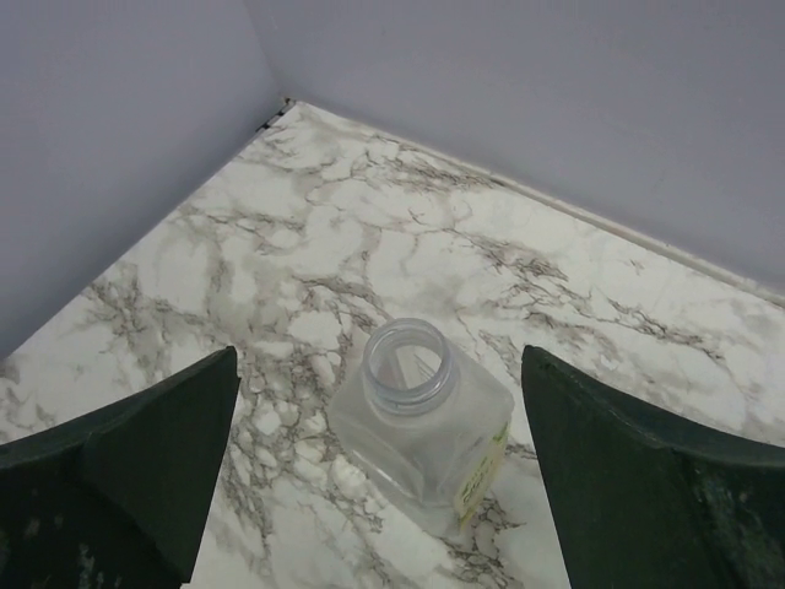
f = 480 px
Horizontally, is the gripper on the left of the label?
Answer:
Yes.
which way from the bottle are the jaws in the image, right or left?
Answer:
Left.
